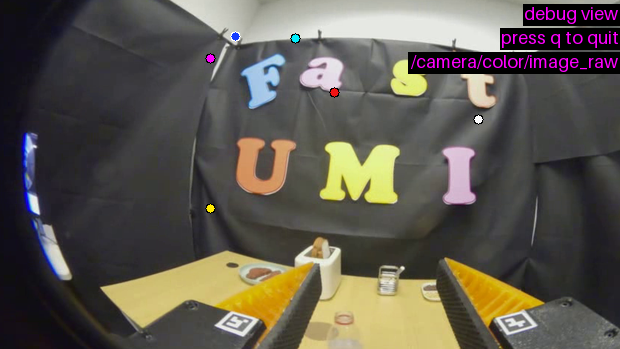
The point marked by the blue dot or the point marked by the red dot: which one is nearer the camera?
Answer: point marked by the red dot
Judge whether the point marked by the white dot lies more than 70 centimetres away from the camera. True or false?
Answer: true
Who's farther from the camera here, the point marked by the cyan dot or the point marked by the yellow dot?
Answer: point marked by the cyan dot
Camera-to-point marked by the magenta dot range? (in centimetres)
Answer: 144
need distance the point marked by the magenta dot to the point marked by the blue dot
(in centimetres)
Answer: 40
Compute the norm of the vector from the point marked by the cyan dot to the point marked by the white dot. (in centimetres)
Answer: 137
